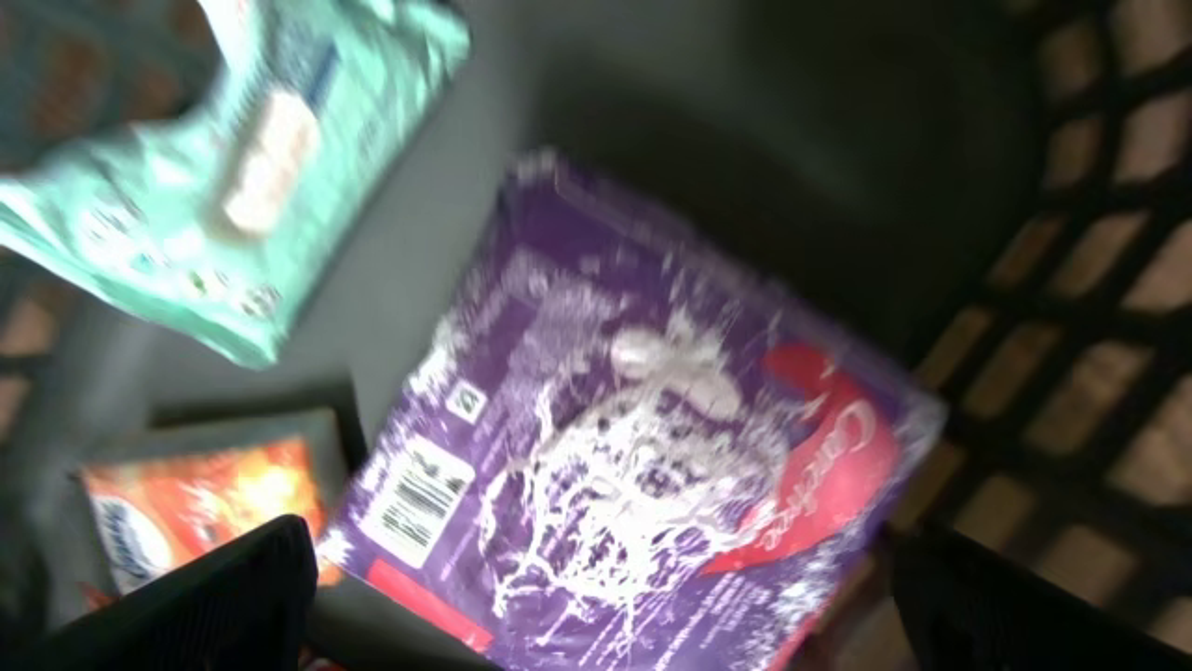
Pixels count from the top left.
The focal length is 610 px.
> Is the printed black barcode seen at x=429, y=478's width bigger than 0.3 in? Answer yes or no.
yes
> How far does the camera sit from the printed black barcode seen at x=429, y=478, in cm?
approximately 15.1 cm
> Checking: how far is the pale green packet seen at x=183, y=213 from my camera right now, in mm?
approximately 157 mm
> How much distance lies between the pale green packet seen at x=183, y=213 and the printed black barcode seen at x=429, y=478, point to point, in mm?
approximately 95 mm
